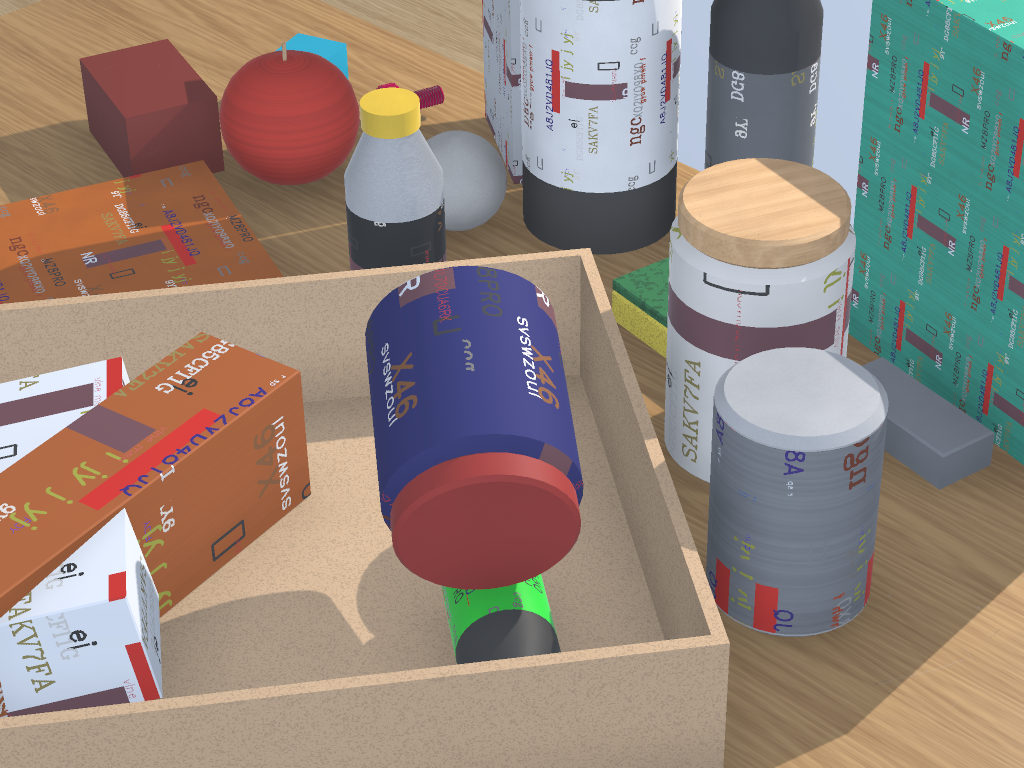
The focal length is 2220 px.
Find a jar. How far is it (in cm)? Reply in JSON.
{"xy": [473, 428], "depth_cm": 89.2}
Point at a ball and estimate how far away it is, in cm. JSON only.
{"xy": [469, 178], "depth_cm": 123.4}
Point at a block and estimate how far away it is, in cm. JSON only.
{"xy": [151, 109], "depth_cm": 129.3}
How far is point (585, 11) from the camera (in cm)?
116.3
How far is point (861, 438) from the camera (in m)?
0.923
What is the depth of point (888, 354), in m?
1.150
